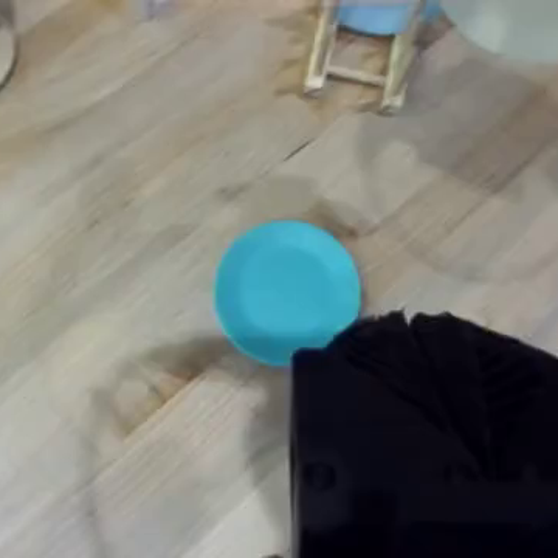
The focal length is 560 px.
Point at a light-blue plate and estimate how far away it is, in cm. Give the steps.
Position in the image: (289, 278)
Edges: (220, 323), (349, 255)
Span in pixels = √((349 − 220)² + (323 − 255)²) = 146 px
Physical span ≈ 11.5 cm
Distance from the camera = focal length × physical span ÷ span in pixels = 560 × 11.5 ÷ 146 = 44.1 cm
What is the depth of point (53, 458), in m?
0.413
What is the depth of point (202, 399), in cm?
42.7
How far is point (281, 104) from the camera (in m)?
0.479
